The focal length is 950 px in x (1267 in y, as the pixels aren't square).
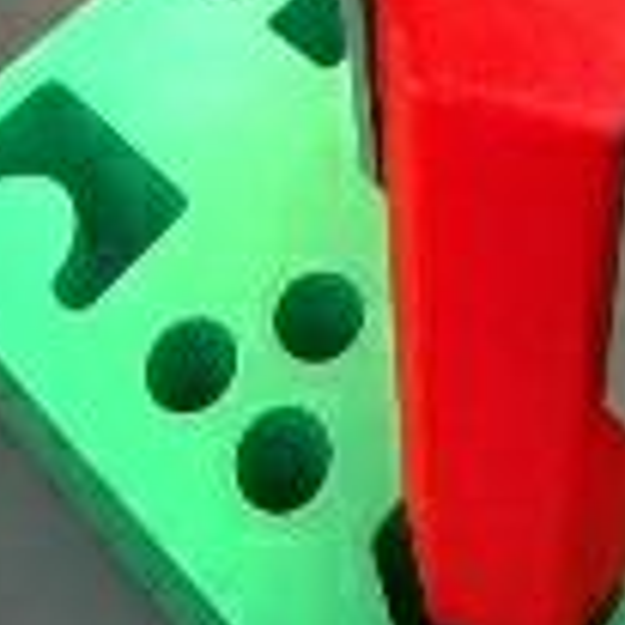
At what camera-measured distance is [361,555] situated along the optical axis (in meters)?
0.203

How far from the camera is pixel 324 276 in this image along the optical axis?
245 mm

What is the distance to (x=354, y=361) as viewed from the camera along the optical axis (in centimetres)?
22.9

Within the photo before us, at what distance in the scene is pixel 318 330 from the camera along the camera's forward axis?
0.837ft

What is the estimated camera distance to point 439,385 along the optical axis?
14.1 centimetres

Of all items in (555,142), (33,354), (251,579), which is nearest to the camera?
(555,142)

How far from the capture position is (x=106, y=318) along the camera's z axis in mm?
246

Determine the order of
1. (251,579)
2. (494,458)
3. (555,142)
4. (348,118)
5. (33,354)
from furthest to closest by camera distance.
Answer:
(348,118) > (33,354) > (251,579) > (494,458) > (555,142)

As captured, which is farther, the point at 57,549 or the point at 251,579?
the point at 57,549

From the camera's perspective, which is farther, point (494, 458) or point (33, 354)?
point (33, 354)

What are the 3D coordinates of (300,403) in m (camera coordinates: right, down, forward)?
(-0.002, 0.016, 0.225)

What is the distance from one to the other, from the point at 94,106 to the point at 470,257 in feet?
0.603

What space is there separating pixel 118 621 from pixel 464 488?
13.9cm

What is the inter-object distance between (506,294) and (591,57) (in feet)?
0.086

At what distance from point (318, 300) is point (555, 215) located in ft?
0.450

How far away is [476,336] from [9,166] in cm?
19.9

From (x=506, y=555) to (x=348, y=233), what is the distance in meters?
0.107

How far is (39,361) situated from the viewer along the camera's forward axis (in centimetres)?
24.2

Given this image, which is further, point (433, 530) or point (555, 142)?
point (433, 530)

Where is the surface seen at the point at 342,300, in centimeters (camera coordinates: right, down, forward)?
(0.8, -0.2, 24.8)

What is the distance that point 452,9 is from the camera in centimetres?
12.1

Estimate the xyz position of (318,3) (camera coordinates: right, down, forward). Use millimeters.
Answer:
(3, -72, 308)

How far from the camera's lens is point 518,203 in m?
0.117
